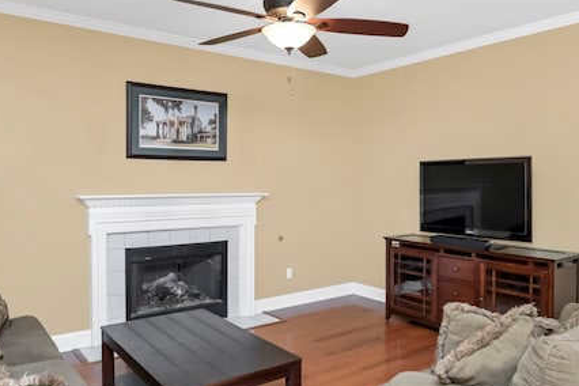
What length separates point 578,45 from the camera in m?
3.98

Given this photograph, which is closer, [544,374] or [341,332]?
[544,374]

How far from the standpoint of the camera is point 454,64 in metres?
4.89

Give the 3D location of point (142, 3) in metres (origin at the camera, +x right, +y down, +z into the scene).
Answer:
(-1.10, -1.41, 3.78)

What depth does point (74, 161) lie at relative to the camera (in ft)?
13.5

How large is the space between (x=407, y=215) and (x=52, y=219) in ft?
11.4

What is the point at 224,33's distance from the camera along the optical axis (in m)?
4.47

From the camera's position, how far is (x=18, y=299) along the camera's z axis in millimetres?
3895

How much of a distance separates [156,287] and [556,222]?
360 cm

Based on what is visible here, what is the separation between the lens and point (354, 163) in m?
5.96

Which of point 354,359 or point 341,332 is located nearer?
point 354,359

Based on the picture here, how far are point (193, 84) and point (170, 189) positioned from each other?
101 centimetres

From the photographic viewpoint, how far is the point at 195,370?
2.48 meters

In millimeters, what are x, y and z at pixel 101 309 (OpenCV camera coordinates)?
(-1614, 1001, 4231)

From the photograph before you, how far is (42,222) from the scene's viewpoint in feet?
13.1

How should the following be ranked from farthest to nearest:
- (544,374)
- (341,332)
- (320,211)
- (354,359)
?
(320,211) > (341,332) > (354,359) > (544,374)

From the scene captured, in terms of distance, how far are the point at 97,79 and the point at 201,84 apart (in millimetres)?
965

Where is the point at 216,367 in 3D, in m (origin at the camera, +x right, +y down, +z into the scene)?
(-0.37, 0.90, 2.51)

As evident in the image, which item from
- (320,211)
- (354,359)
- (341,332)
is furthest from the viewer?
(320,211)

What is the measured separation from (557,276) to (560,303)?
0.76 ft

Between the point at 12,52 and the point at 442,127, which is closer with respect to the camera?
the point at 12,52

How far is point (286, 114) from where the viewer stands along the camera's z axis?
539 cm

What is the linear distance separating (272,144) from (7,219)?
256cm
